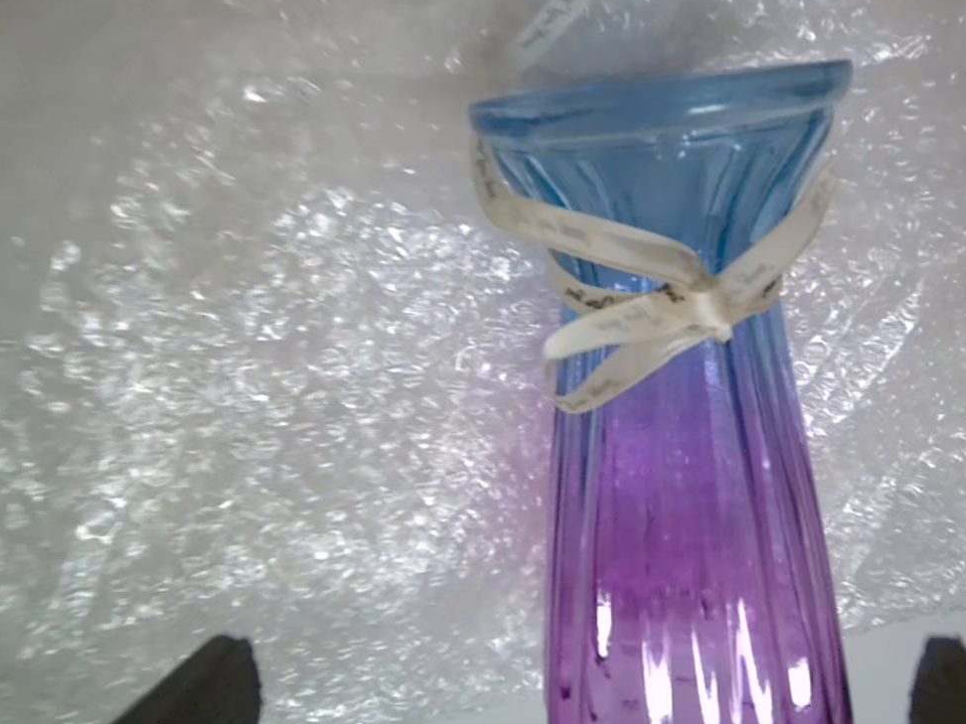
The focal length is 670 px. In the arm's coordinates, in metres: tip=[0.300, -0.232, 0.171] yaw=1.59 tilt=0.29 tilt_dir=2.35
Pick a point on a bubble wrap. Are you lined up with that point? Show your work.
Bubble wrap: at (86, 315)
Where the gripper would land: (492, 325)
Offset right in the picture ≈ -0.128 m
Offset up in the picture ≈ 0.011 m
Picture right, in the arm's axes = (cos(yaw), sin(yaw)) = (cos(1.59), sin(1.59)) = (-0.019, 1.000)
Picture up, in the arm's axes = (-sin(yaw), cos(yaw)) = (-1.000, -0.019)
Move = offset right × picture right + offset up × picture up = -0.128 × (-0.019, 1.000) + 0.011 × (-1.000, -0.019) = (-0.009, -0.128) m
New position = tip + move = (0.300, -0.232) + (-0.009, -0.128) = (0.291, -0.360) m
Length of the move = √((-0.009)² + (-0.128)²) = 0.128 m
Lined up (within 0.02 m)? 0.128 ≥ 0.02, so no
